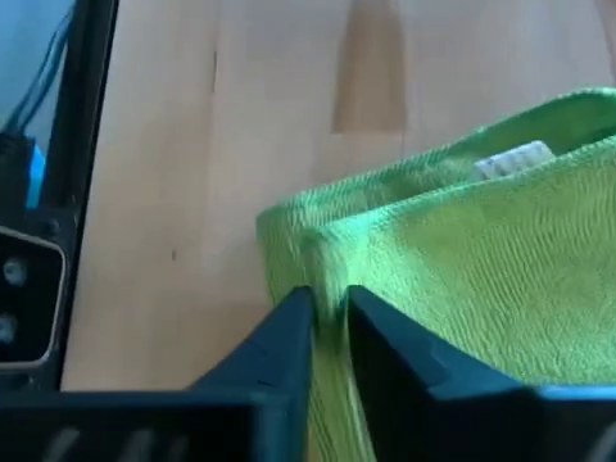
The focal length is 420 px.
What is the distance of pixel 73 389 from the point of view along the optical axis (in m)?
0.156

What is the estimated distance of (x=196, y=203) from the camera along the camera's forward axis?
0.565 feet

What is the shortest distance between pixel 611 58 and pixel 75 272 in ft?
0.798

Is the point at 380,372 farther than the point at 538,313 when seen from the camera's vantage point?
No

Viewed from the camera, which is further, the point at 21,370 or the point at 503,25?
the point at 503,25

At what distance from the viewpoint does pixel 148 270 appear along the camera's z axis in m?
0.165

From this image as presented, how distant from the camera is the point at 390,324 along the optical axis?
0.267ft

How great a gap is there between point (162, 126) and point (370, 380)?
0.148 meters

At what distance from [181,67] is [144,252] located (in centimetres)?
8.9

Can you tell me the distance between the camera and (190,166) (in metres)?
0.177

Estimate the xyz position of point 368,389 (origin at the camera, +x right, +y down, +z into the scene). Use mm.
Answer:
(12, 32, 85)

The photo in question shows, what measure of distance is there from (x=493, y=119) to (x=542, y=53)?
0.131 feet

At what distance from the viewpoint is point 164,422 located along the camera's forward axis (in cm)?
3.4

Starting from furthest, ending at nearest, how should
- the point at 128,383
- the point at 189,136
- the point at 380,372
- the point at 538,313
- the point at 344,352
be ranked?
the point at 189,136, the point at 128,383, the point at 538,313, the point at 344,352, the point at 380,372

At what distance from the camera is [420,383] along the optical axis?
0.200ft

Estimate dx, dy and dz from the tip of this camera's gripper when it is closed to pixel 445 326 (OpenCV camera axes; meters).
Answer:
(0.035, 0.009, 0.016)

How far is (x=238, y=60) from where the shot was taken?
0.190 meters

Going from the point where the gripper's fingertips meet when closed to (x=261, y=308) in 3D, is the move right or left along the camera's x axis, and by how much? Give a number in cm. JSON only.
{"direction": "left", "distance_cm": 2.4}

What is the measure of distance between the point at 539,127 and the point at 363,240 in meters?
0.078

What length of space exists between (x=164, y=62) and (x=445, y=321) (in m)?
0.166

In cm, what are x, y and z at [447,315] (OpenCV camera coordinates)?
(4.2, 2.5, 12.6)

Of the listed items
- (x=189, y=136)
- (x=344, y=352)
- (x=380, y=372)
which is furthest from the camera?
(x=189, y=136)

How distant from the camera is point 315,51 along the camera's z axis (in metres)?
0.189

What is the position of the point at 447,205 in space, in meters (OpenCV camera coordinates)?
(0.043, -0.008, 0.132)

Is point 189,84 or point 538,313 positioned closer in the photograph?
point 538,313

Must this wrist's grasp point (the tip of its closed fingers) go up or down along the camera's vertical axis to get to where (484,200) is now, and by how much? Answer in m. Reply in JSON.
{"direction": "up", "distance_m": 0.028}

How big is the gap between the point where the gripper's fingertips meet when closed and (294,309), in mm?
24
